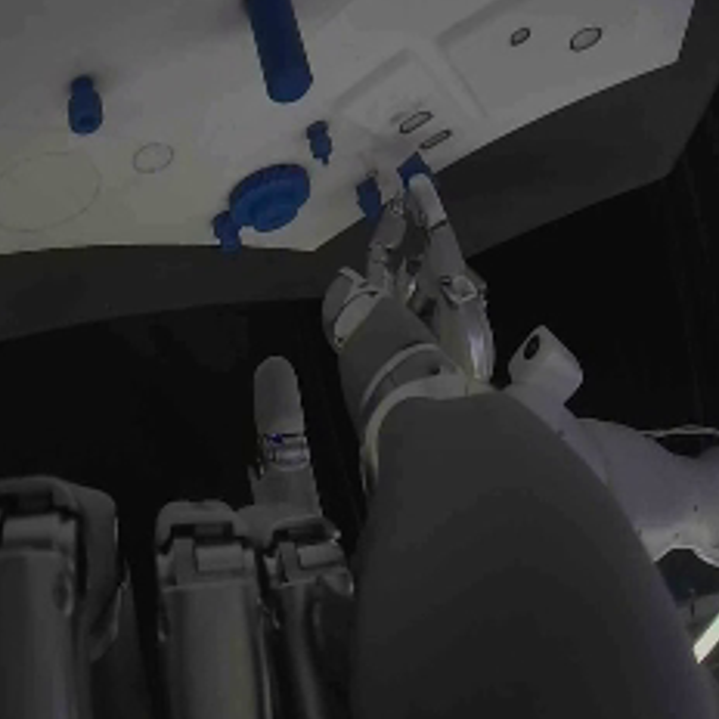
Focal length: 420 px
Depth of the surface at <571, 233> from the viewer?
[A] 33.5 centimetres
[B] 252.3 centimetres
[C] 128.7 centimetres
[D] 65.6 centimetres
[C] 128.7 centimetres
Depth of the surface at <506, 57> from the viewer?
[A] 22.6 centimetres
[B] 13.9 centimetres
[A] 22.6 centimetres
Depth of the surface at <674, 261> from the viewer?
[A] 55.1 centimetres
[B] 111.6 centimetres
[B] 111.6 centimetres
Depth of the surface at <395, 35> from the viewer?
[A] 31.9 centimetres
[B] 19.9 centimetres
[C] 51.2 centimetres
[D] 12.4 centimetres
[B] 19.9 centimetres
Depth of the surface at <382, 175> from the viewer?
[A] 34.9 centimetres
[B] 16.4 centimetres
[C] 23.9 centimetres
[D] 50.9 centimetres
[A] 34.9 centimetres
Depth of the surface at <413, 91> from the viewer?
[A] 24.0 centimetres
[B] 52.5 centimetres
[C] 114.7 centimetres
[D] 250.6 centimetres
[A] 24.0 centimetres
